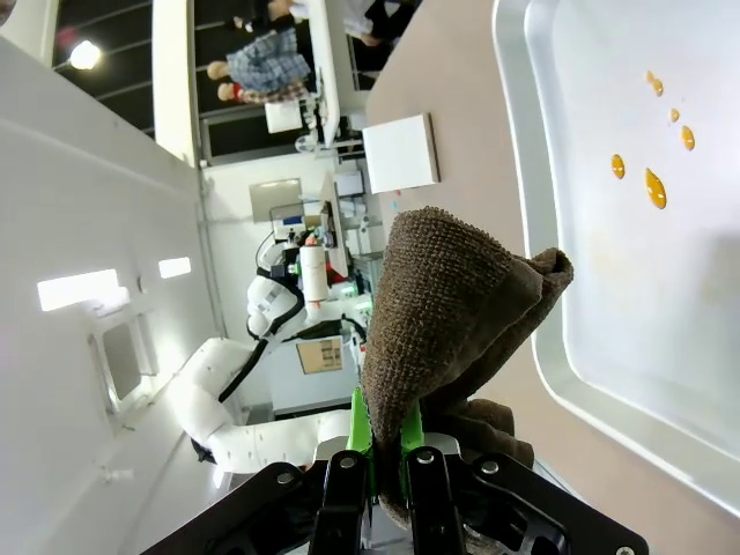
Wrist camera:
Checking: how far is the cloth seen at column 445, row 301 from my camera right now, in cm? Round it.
around 12 centimetres
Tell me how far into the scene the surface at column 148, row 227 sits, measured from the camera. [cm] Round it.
around 377 centimetres
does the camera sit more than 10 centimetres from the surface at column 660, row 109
yes
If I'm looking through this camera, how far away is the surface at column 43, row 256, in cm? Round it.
around 192 centimetres
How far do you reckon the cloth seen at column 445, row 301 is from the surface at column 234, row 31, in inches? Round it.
around 262 inches
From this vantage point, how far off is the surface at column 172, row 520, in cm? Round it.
around 272 centimetres
